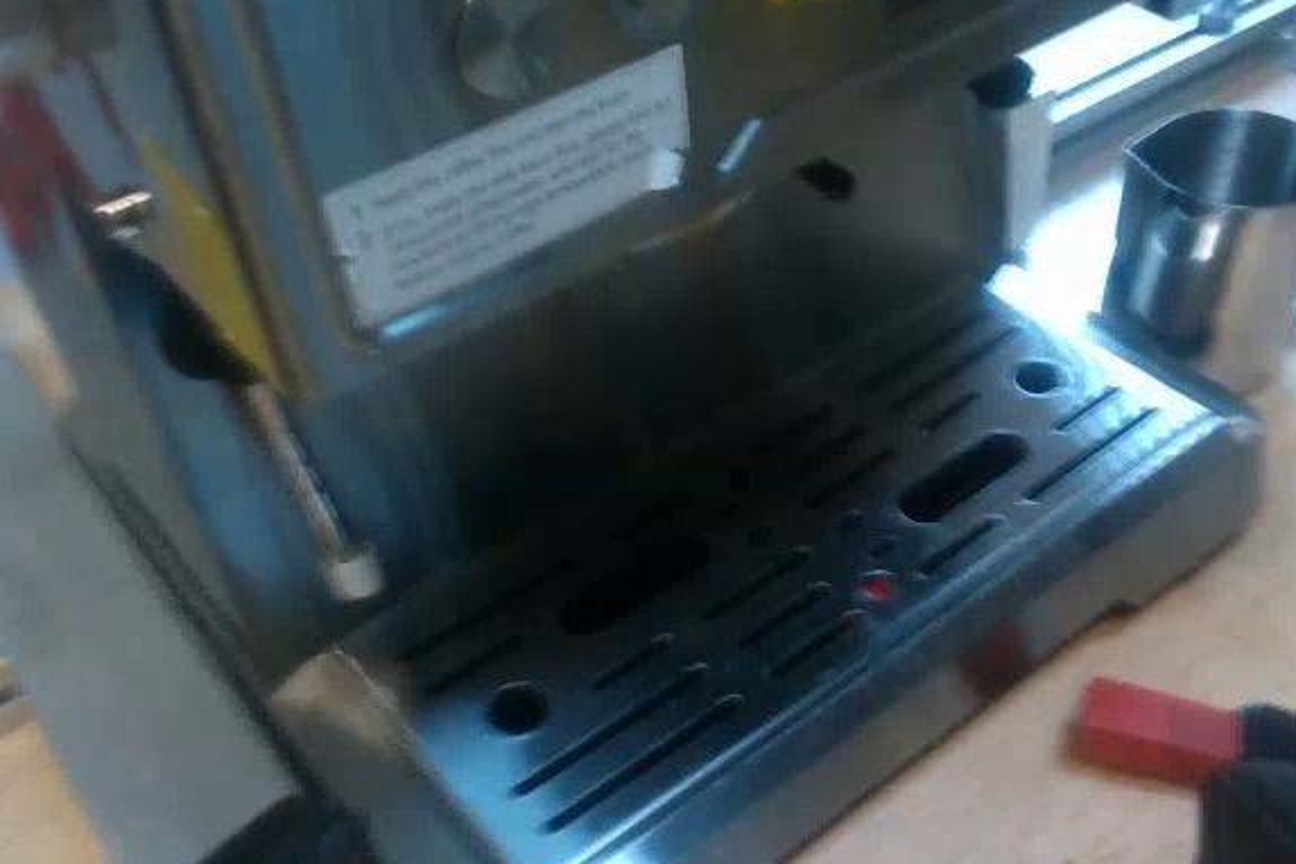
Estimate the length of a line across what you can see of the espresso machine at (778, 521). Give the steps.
Real size ~ 39.2 cm
Edge pixels: (121, 521), (1245, 521)
Size in the image = 1245 - 121 = 1124 px
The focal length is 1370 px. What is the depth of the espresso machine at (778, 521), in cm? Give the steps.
Depth = focal length * real size / size in the image = 1370 * 39.2 / 1124 = 47.8 cm
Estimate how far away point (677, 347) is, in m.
0.450
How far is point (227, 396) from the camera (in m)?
0.351
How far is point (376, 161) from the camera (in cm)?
20.9
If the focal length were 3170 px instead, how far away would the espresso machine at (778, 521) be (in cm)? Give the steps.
Depth = focal length * real size / size in the image = 3170 * 39.2 / 1124 = 110.6 cm
